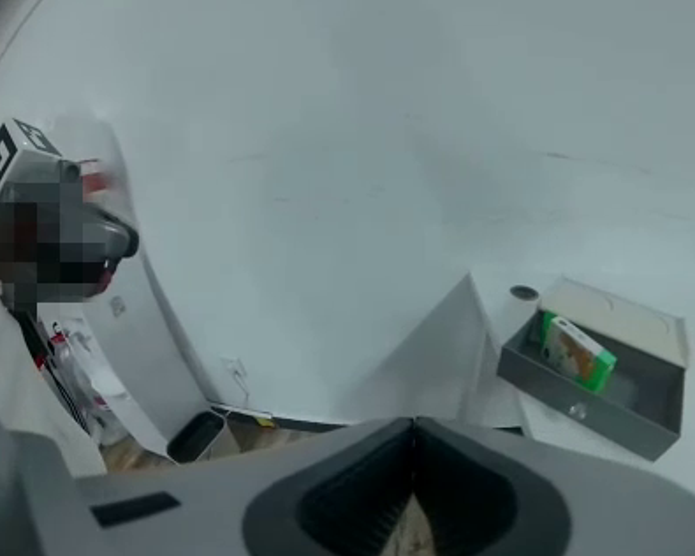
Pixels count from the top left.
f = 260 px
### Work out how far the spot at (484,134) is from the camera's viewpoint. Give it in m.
That's 0.471 meters.

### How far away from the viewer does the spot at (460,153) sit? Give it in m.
It's 0.502 meters away.

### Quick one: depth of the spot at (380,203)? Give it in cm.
Approximately 59.0 centimeters.

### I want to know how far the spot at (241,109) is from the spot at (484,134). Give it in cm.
approx 55.1 centimeters

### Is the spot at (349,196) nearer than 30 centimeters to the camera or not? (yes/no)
no

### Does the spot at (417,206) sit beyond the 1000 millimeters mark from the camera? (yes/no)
no

